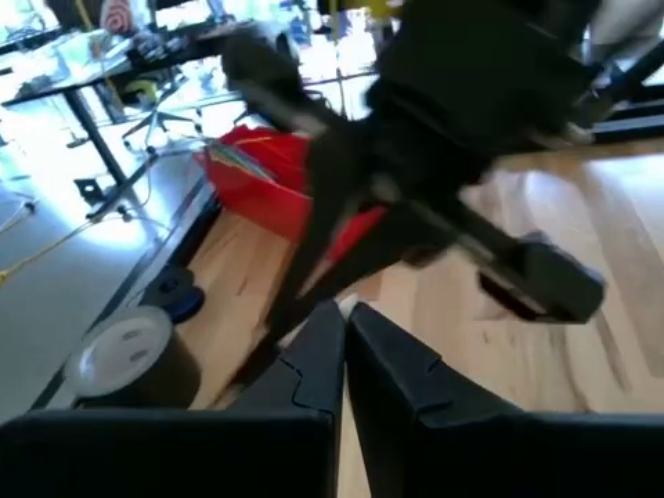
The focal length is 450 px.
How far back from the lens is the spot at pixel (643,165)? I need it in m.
0.565 metres.

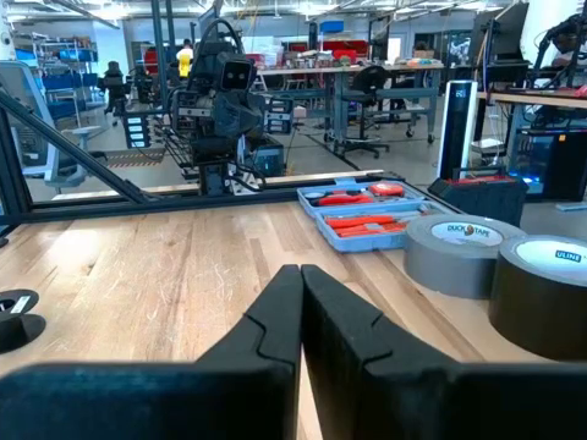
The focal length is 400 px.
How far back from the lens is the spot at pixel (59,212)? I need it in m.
0.694 metres.

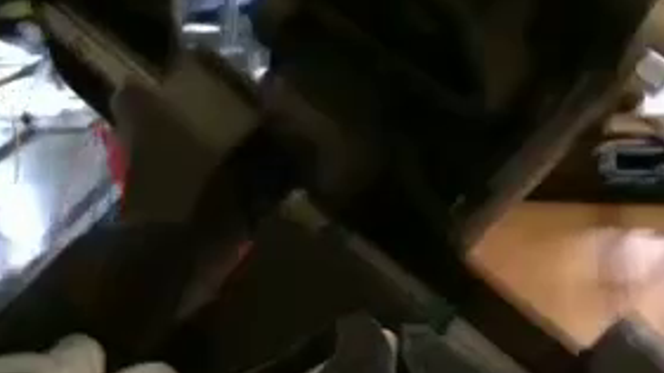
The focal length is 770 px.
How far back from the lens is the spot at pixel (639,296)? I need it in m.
0.521 metres.

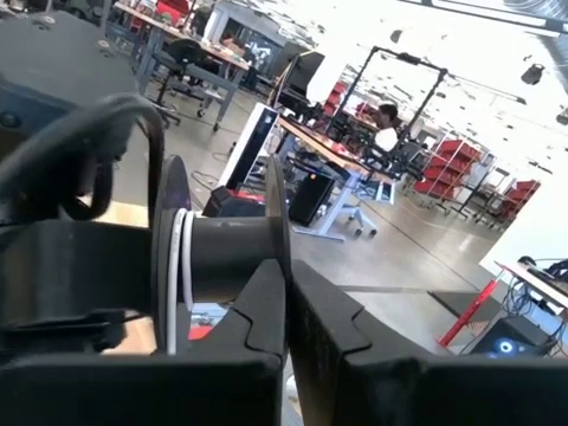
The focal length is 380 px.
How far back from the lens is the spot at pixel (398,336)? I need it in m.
0.065 metres.

